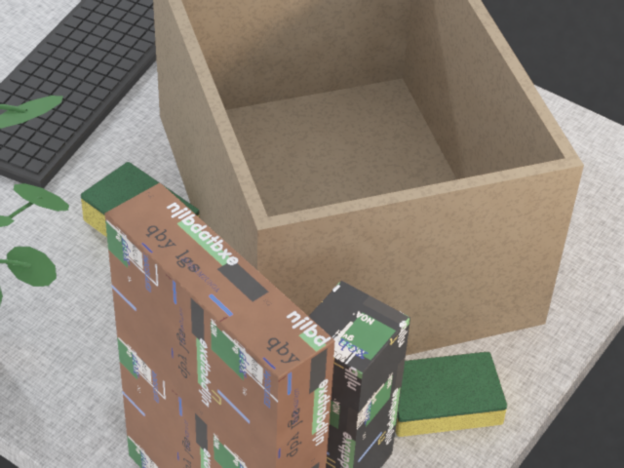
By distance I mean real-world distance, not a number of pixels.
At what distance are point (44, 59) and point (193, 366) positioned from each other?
68.3cm

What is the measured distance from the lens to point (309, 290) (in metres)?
1.269

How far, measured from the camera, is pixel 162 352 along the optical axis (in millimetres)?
1108

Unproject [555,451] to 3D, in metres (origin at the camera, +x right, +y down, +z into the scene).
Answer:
(0.414, 0.371, 2.422)

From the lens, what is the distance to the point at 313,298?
127.9cm

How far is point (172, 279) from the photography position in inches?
40.32

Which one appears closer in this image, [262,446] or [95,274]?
[262,446]

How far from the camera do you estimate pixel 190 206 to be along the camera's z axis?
1.459m

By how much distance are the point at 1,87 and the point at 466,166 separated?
21.02 inches

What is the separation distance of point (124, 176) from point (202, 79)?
8.15 inches

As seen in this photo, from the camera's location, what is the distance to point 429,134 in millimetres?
1602

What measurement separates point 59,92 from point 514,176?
1.954 ft

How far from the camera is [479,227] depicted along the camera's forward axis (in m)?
1.278

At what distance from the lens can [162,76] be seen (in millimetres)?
1533

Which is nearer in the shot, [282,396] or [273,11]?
[282,396]

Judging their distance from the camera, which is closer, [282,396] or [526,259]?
[282,396]

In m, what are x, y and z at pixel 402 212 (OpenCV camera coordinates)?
(0.078, -0.019, 1.231)

